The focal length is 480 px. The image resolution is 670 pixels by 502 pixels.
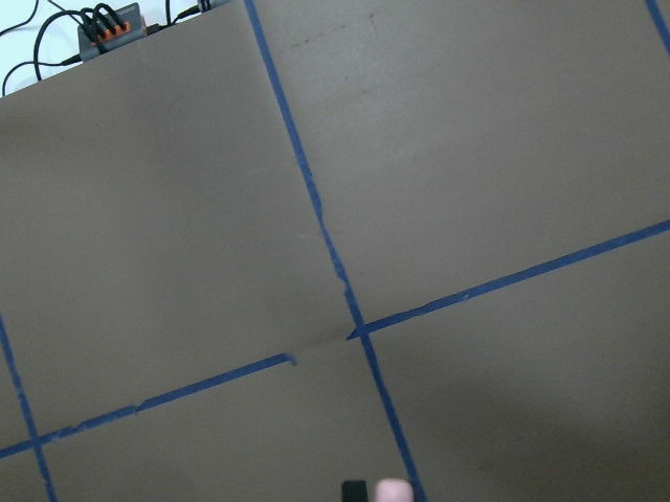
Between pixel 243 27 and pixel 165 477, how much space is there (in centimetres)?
50.8

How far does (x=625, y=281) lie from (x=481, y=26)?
305 millimetres

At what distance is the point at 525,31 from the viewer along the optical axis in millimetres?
512

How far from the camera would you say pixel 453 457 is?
0.49 metres

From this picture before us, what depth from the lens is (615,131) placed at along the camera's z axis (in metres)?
0.49

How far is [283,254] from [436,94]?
0.780 feet

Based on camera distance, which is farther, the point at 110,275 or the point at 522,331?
the point at 110,275

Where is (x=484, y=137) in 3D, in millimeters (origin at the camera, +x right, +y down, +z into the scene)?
(155, -118, 508)

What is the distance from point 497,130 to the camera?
1.664 ft

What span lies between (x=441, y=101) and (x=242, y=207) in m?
0.24

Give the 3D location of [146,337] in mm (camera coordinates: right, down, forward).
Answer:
(-212, 98, 539)

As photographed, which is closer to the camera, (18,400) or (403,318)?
(403,318)

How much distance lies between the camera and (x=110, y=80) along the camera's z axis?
562 millimetres

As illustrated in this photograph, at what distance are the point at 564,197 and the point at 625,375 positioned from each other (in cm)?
18.8

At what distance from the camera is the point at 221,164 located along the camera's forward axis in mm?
541

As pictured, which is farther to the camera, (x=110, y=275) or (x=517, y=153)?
(x=110, y=275)

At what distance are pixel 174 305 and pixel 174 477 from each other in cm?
18.6

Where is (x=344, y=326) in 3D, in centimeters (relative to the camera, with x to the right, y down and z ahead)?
(0.9, 8.2, 51.4)

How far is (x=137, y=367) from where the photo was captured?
1.766 feet

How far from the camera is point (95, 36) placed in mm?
616

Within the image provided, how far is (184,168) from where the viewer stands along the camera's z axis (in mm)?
546
